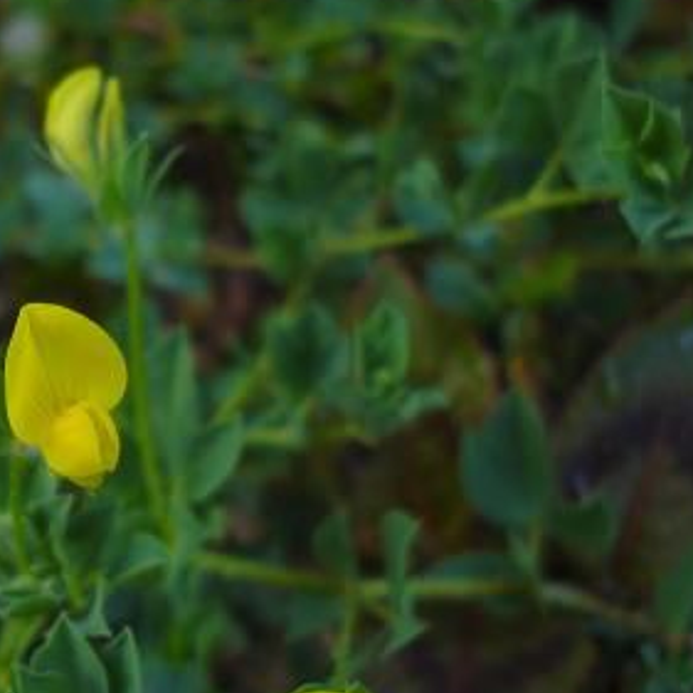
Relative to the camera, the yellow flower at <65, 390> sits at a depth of 19.4 cm.
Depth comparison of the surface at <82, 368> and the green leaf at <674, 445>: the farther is the green leaf at <674, 445>.
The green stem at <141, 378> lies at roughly 21.3 cm from the camera.
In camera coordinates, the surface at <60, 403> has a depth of 19.4 cm.
